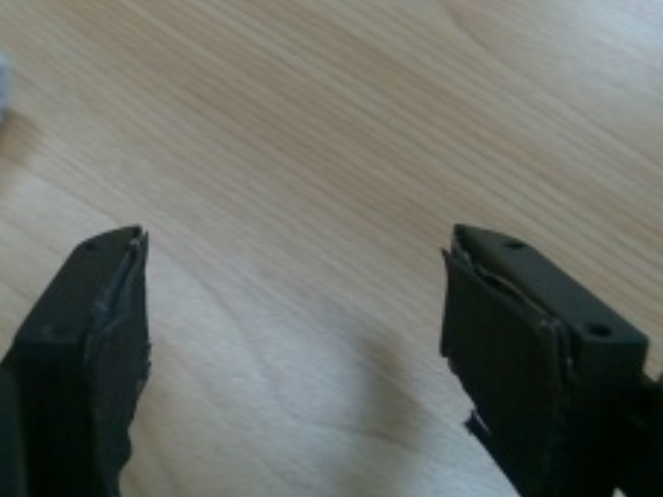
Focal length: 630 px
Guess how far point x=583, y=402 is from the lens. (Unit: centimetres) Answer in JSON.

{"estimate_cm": 7}

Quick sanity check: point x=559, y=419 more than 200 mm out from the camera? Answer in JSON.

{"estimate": false}

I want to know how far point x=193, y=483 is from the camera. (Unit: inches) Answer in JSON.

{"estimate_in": 5}

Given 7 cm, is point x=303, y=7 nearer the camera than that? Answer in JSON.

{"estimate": false}

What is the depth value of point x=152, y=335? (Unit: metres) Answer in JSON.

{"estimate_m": 0.12}

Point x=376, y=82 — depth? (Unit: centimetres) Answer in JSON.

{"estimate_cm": 16}

